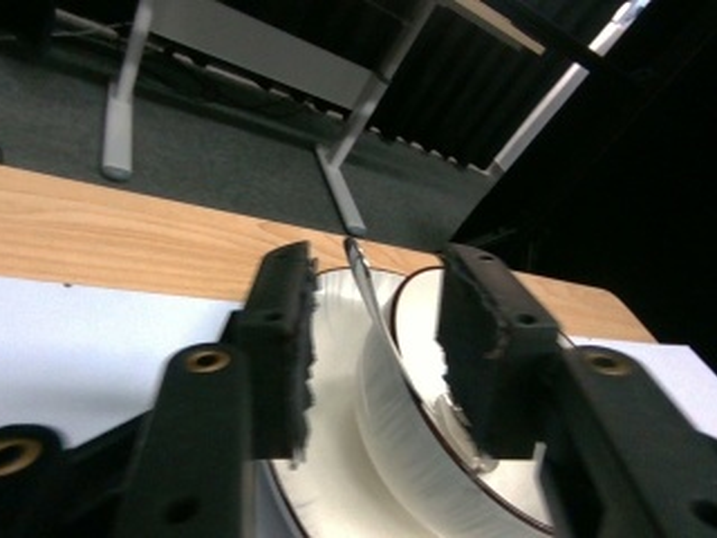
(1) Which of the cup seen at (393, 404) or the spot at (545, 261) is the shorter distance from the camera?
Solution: The cup seen at (393, 404).
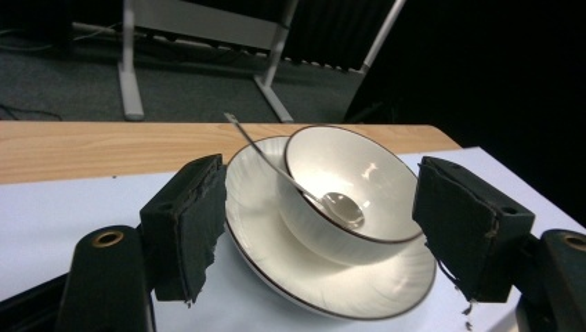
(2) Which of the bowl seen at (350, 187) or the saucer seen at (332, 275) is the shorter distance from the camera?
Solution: The saucer.
